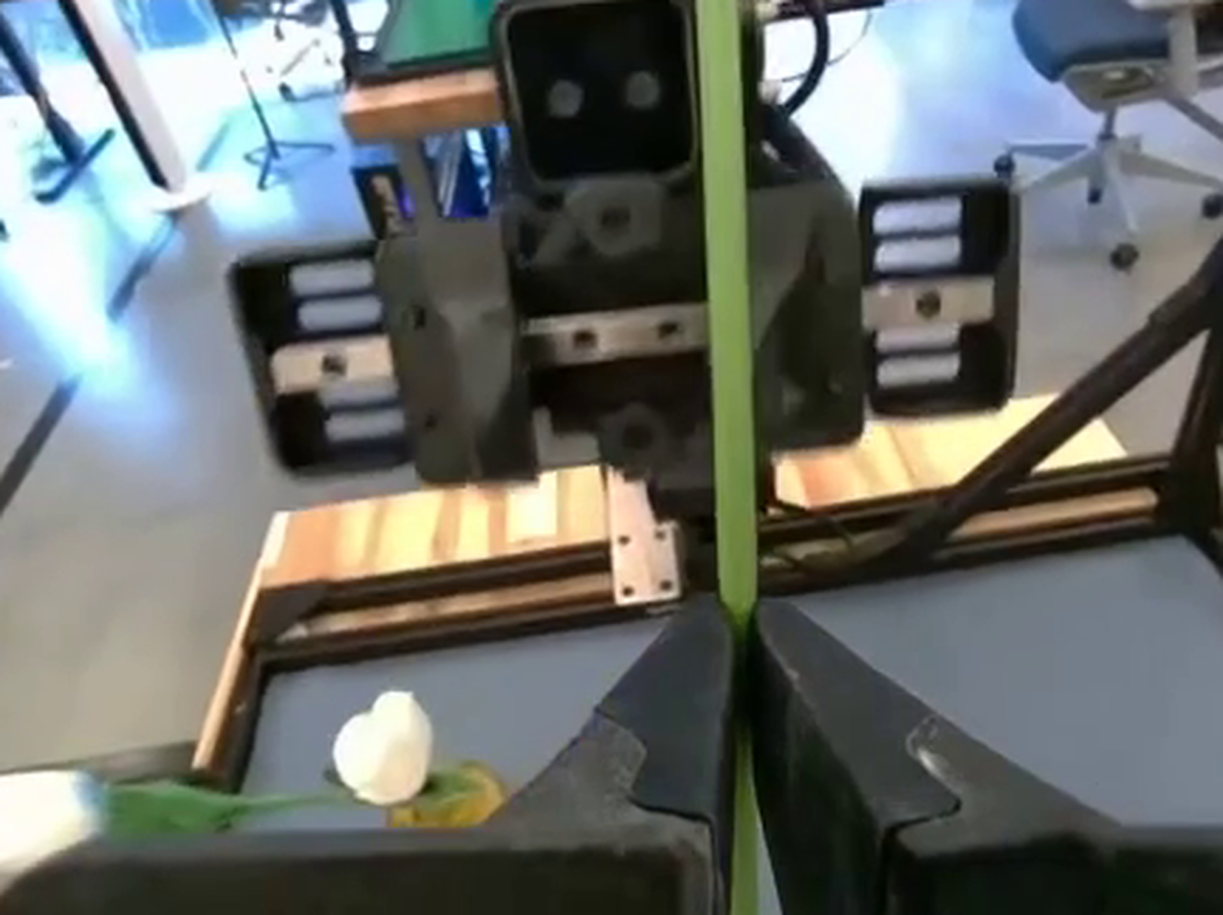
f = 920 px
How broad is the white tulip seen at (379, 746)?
Around 3.2 centimetres.
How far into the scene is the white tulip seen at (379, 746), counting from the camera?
Around 30.6 centimetres.
